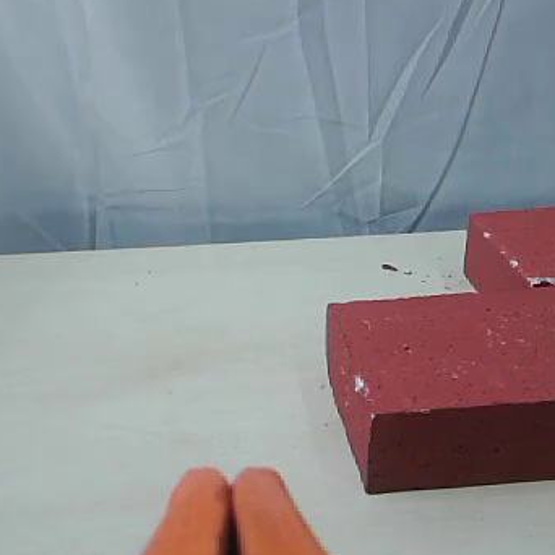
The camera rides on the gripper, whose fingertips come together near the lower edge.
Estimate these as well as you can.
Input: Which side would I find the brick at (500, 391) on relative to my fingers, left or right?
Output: For the brick at (500, 391), it's right.
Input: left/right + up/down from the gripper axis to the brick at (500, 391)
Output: It's 0.136 meters right and 0.100 meters down in the gripper's frame.
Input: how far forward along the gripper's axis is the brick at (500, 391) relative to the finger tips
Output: Still 0.257 meters.
